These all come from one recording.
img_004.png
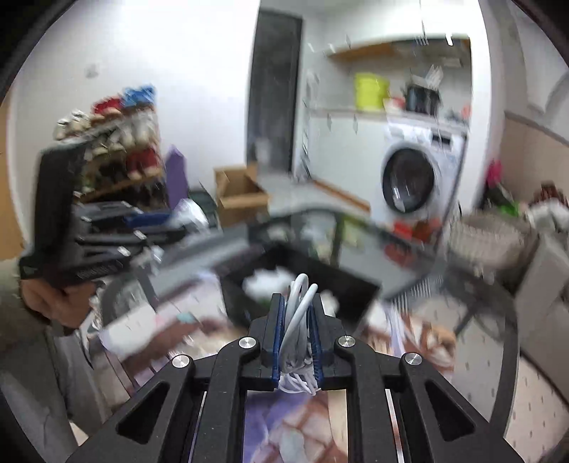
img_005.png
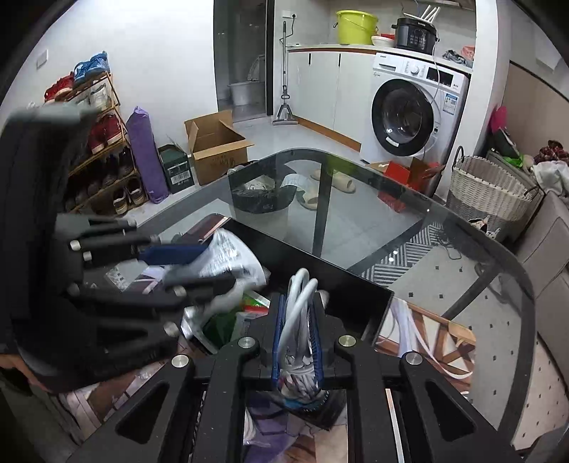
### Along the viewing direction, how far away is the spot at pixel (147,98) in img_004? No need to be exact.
About 798 millimetres.

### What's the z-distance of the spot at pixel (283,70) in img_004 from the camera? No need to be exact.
About 1837 millimetres.

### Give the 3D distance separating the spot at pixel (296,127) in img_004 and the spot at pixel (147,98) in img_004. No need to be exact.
About 1717 millimetres.

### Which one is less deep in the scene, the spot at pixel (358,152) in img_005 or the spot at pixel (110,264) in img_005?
The spot at pixel (110,264) in img_005.

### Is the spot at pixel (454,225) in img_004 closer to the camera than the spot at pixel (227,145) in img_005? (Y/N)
Y.

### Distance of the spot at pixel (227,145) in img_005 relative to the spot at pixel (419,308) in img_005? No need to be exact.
About 1176 millimetres.

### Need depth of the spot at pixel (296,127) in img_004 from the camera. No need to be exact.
About 2205 millimetres.

